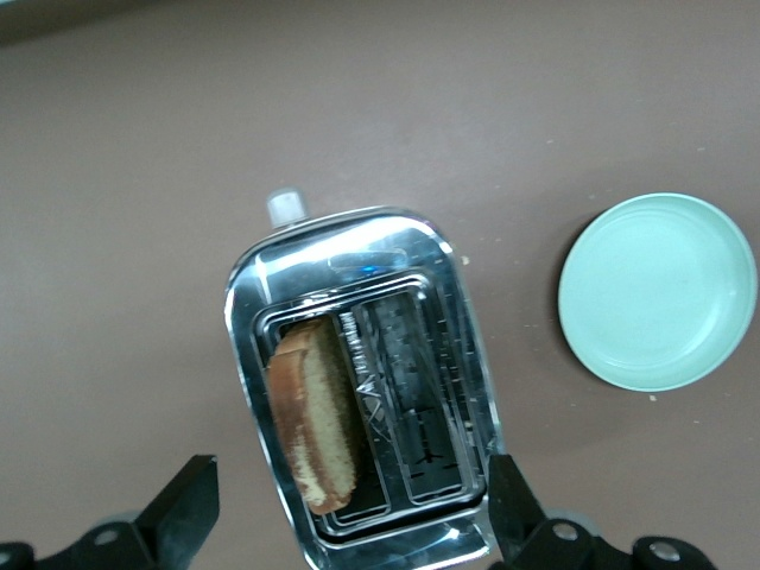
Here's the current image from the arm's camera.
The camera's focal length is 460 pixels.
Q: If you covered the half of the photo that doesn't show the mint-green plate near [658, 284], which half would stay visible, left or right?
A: right
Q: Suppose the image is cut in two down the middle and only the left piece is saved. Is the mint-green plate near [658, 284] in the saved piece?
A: no
